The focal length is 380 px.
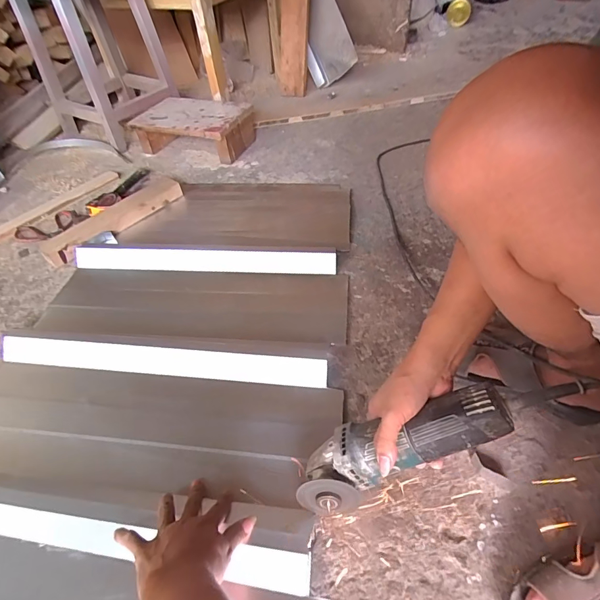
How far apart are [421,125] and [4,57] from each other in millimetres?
1690

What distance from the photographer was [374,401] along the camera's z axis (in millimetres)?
455

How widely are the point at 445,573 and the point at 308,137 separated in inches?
46.71

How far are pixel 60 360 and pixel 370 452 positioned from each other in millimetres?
546

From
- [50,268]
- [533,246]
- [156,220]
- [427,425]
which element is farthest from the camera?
[156,220]

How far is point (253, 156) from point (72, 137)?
758 millimetres

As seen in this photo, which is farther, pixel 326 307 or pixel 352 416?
pixel 326 307

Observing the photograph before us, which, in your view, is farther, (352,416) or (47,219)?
(47,219)

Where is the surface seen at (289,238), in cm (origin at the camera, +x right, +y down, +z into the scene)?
(-2.5, -14.3, 87.7)

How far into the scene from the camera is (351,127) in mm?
1261

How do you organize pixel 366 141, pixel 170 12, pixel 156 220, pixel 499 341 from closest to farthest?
pixel 499 341 < pixel 156 220 < pixel 366 141 < pixel 170 12

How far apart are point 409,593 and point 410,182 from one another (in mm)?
877

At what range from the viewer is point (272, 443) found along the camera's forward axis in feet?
1.773

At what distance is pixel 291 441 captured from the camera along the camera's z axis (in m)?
0.540

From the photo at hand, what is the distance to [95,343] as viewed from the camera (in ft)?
2.132

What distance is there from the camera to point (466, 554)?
17.30 inches

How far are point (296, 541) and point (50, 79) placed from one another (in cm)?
167.7

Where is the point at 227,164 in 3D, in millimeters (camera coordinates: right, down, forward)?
(-223, -417, 1160)

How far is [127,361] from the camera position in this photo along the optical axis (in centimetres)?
63.7

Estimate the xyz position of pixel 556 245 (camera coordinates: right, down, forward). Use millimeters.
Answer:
(162, -34, 239)

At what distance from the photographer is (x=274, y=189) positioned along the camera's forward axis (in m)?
1.024

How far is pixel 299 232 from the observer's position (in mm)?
880

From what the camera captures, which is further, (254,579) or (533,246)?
(254,579)
